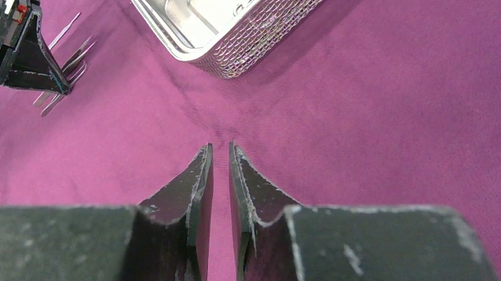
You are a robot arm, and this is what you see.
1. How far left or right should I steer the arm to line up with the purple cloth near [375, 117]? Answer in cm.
About 11.3 centimeters right.
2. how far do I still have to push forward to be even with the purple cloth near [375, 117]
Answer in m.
Still 0.060 meters.
